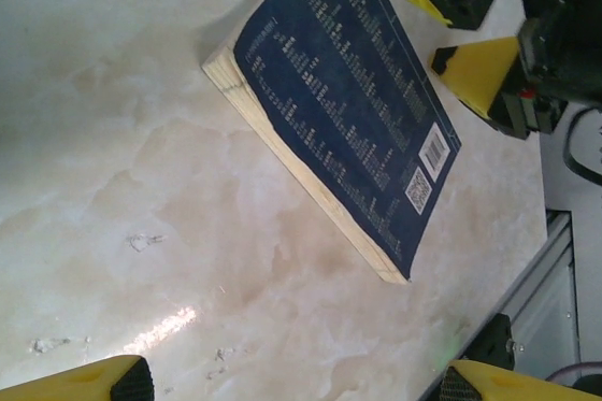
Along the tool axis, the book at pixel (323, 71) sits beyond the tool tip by 6.7 in.
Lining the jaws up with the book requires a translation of 0.6 in to the right and 1.8 in up.
